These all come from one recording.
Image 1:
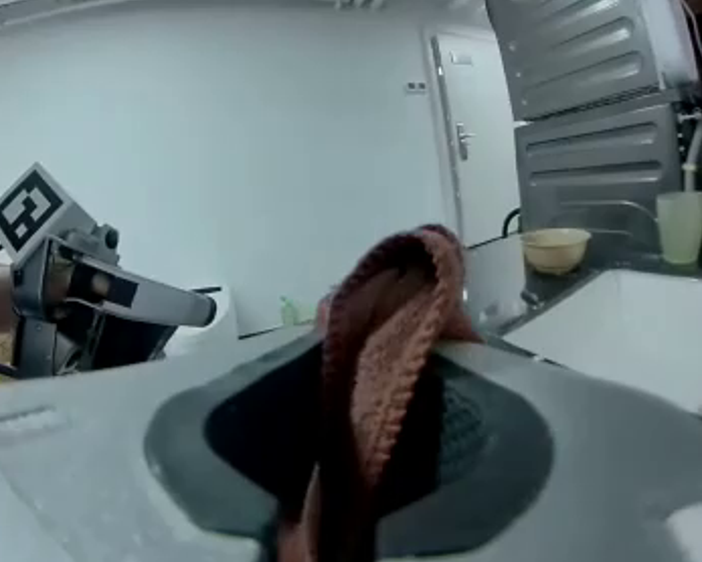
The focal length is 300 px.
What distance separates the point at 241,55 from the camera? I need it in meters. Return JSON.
{"estimate_m": 1.65}
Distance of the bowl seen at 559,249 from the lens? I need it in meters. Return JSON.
{"estimate_m": 0.42}
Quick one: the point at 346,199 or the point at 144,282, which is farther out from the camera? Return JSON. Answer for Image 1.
{"estimate": "point at 346,199"}
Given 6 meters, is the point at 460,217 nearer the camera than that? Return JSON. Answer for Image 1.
{"estimate": true}
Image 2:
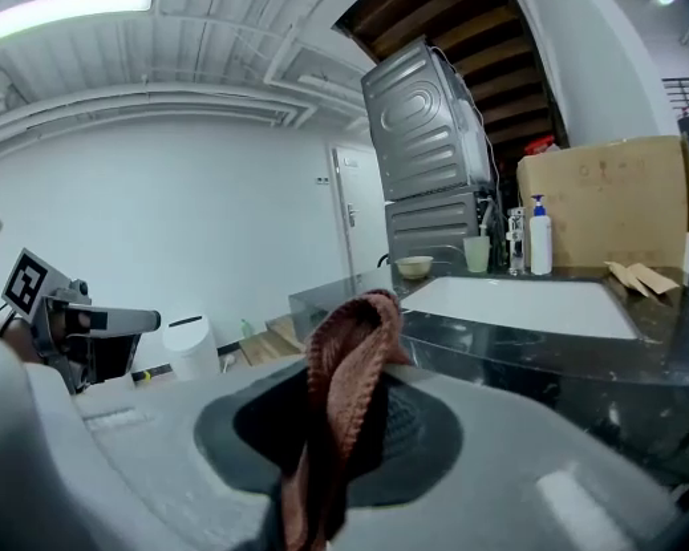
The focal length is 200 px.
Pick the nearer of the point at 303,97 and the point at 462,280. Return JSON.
{"estimate": "point at 462,280"}
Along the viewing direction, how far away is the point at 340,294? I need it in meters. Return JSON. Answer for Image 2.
{"estimate_m": 0.54}
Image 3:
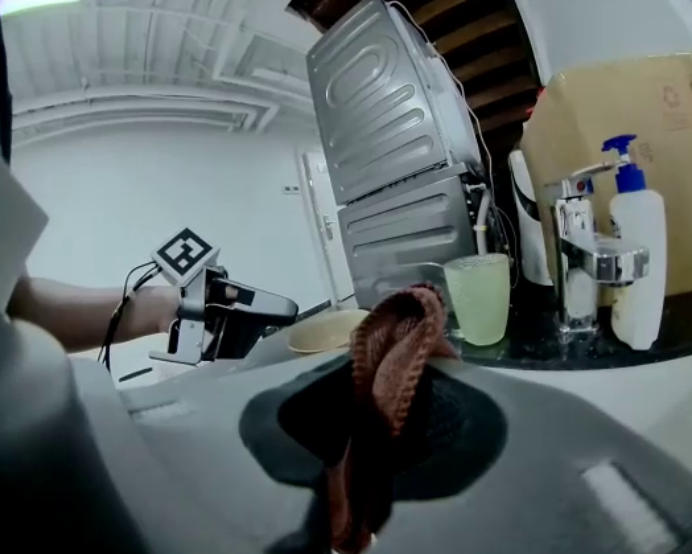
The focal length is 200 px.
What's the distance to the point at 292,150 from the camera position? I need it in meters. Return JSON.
{"estimate_m": 2.20}
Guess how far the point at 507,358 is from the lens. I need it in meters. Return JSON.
{"estimate_m": 0.17}
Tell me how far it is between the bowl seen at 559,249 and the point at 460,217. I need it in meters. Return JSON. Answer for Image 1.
{"estimate_m": 2.33}
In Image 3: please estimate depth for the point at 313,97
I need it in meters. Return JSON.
{"estimate_m": 0.69}
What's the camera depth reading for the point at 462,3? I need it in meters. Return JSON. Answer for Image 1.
{"estimate_m": 1.93}
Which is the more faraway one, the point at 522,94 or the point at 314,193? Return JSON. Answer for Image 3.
{"estimate": "point at 314,193"}
